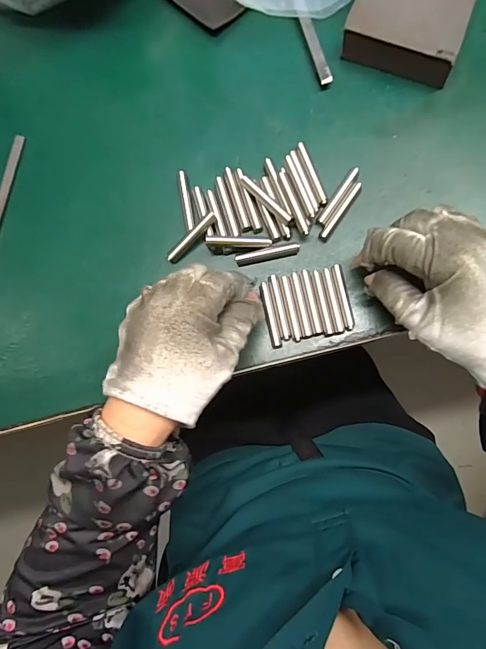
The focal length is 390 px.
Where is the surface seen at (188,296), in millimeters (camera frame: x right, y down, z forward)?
(-31, -14, 242)

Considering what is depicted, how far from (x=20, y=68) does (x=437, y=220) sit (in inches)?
13.91

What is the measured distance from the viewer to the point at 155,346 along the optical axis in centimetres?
23.4

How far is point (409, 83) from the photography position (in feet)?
1.038

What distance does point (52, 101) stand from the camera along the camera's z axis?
0.363 m

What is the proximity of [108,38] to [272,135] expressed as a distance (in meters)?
0.163

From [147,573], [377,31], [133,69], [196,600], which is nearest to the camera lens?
[196,600]

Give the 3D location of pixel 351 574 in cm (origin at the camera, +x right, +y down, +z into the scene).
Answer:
(6.2, 14.2, 19.7)

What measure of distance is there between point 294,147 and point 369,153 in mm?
57

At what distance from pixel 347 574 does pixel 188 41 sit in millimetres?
407

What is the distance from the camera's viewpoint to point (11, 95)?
14.47 inches

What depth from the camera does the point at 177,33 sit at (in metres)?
0.357

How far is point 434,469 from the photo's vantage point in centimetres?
39.8

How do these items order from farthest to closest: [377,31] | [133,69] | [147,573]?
[133,69] > [377,31] > [147,573]

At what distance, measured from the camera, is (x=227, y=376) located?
0.245m

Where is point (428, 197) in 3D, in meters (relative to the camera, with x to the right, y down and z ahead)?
(0.141, -0.093, 0.297)

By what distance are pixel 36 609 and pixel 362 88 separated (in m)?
0.424

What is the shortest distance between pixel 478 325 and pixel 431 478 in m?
0.228

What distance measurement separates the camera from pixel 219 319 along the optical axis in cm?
25.7

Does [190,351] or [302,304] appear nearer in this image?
[190,351]

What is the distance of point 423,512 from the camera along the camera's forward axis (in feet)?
0.814

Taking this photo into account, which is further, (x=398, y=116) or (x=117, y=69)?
(x=117, y=69)

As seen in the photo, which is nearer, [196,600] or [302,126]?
[196,600]
